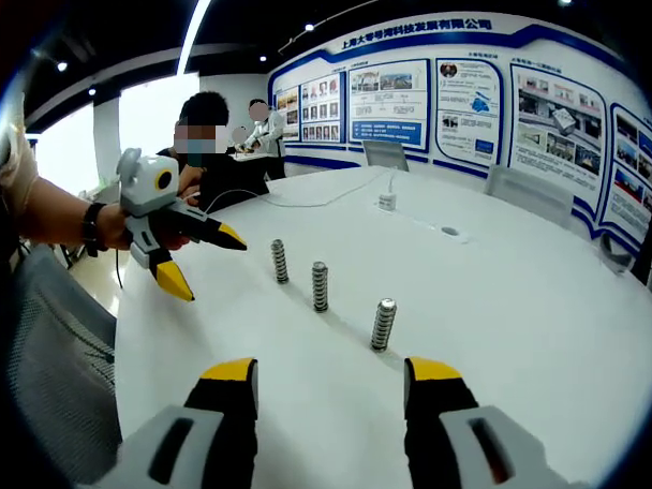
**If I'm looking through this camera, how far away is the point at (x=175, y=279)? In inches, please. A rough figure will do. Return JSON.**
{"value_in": 7}

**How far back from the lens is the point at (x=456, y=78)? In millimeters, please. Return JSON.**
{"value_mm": 1424}

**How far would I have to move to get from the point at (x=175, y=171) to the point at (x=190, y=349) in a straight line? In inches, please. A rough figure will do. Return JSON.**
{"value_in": 8}

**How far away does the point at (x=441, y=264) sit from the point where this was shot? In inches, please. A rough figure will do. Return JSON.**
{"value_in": 13}

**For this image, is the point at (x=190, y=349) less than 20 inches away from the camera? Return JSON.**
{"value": true}

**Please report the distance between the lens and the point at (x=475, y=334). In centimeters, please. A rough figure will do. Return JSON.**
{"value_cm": 19}

